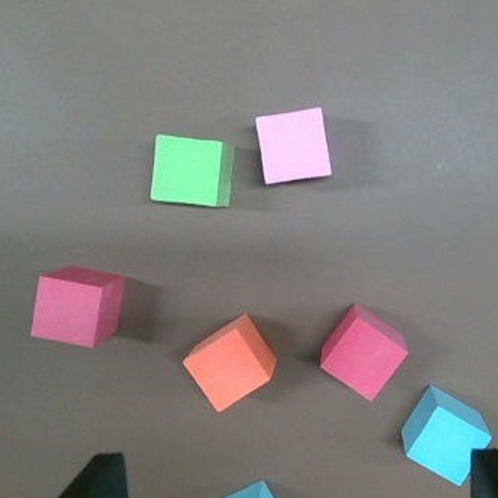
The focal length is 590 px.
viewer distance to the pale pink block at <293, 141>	51.1 cm.
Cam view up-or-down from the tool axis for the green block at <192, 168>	Up.
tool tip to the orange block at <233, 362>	39.0 cm.
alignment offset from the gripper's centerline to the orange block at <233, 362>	Left 8.3 cm, then down 9.2 cm.
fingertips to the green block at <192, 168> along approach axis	36.4 cm.
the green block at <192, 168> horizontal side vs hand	Left.
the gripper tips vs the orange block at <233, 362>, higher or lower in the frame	Lower.
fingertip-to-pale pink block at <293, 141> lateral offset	Left 2.5 cm.
